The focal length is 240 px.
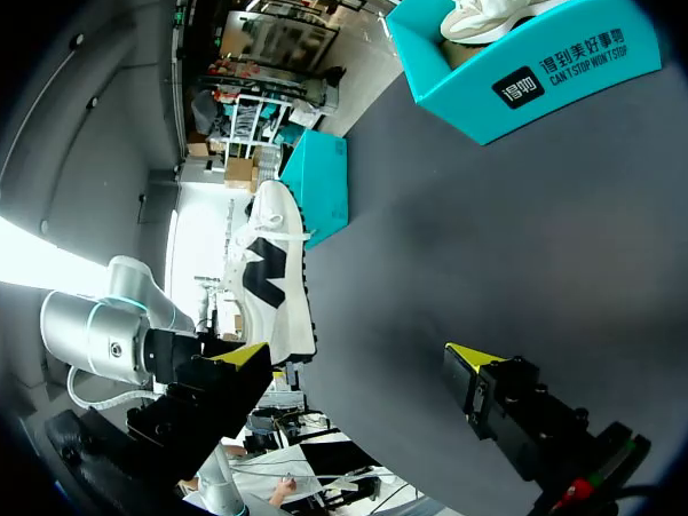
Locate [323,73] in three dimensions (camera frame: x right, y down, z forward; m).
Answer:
(-0.372, -2.894, 2.964)

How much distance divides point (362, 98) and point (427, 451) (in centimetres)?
290.4

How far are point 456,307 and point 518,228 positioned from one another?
0.15 meters

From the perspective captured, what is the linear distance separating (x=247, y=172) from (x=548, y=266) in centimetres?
305.7

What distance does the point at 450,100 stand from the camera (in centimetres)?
21.1

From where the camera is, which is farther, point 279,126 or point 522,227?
point 279,126

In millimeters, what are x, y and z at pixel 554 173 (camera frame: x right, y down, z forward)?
(250, -104, 192)

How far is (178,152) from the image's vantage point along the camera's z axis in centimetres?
389.4

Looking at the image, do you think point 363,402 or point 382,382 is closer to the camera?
point 382,382

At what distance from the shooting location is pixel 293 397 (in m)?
2.24

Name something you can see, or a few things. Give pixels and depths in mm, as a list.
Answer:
- held shoe (276,280): 306 mm

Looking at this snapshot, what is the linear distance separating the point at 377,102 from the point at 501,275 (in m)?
0.55

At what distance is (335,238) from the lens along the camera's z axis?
73.6 cm

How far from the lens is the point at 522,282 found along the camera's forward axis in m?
0.24

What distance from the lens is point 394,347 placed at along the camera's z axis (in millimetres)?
459

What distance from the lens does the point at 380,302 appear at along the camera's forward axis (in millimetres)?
512

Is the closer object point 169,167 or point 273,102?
point 273,102

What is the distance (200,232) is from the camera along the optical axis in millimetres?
4259
